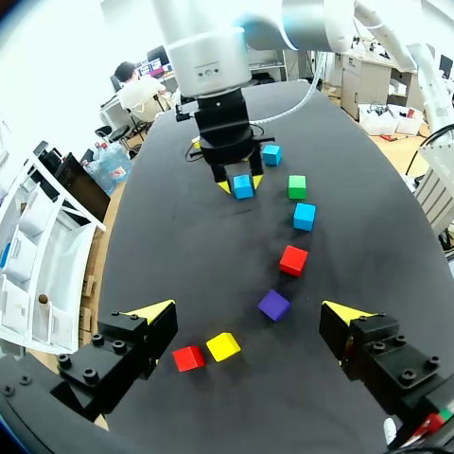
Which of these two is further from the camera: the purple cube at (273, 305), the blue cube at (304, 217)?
That would be the blue cube.

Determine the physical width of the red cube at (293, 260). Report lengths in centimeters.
I'd say 3.5cm.

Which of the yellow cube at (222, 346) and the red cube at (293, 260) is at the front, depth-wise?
It looks like the yellow cube is nearer.

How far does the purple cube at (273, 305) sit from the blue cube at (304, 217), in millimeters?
About 138mm.

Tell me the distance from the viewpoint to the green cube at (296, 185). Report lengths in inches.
The camera is 12.9in from the green cube at (296, 185).

